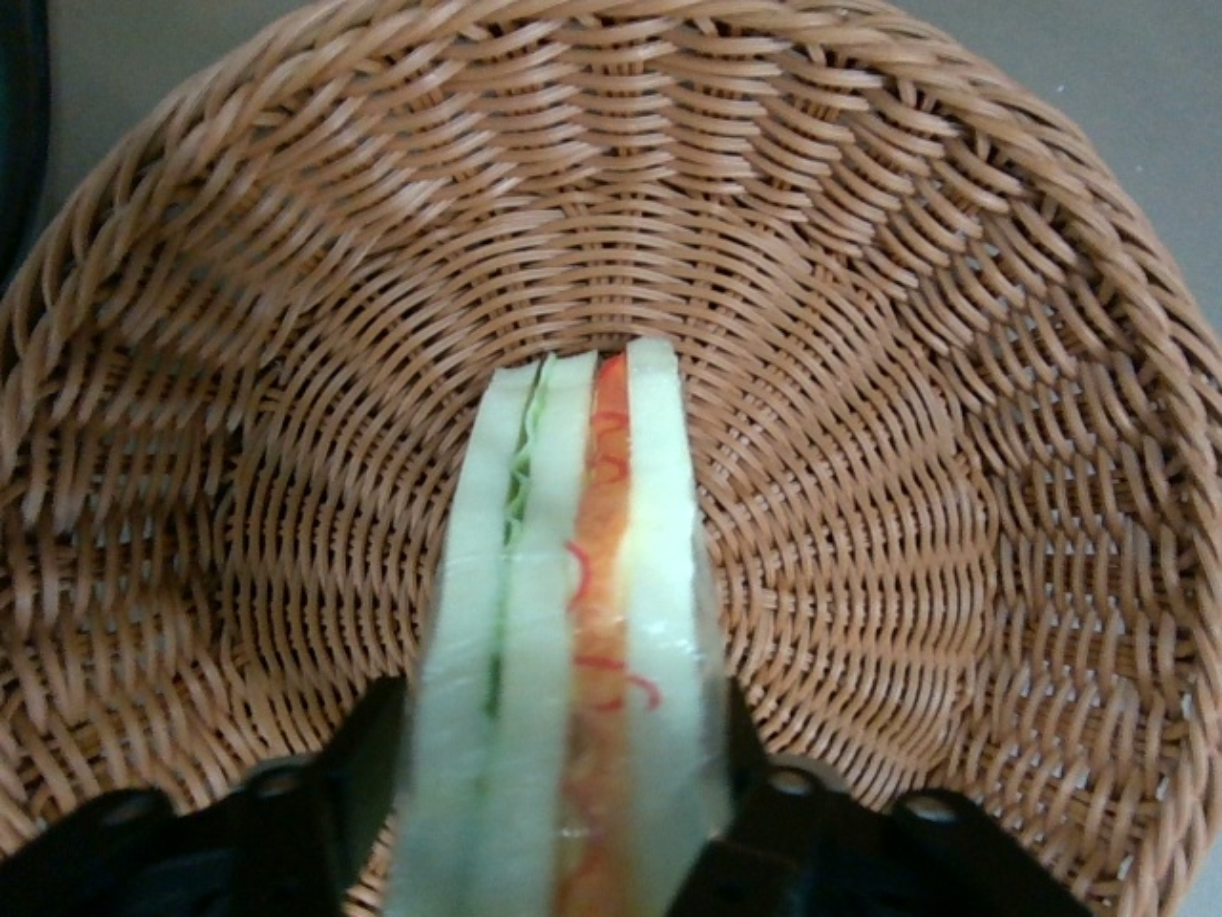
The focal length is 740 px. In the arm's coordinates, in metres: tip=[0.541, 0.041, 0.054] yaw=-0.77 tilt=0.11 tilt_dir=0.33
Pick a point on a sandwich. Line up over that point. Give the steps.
Sandwich: at (564, 631)
Spot straight below the gripper: (561, 705)
Gap right in the picture ~ 0.001 m
Gap up in the picture ~ 0.023 m
Picture right, in the arm's axes = (cos(yaw), sin(yaw)) = (cos(-0.77), sin(-0.77)) = (0.718, -0.696)
Picture up, in the arm's axes = (-sin(yaw), cos(yaw)) = (0.696, 0.718)
Move = gap right * picture right + gap up * picture up = 0.001 * (0.718, -0.696) + 0.023 * (0.696, 0.718) = (0.017, 0.016) m
New position = tip + move = (0.541, 0.041) + (0.017, 0.016) = (0.558, 0.057) m
Distance to move = sqrt(0.017**2 + 0.016**2) = 0.023 m
Already lined up (within 0.02 m)? 0.023 >= 0.02, so no
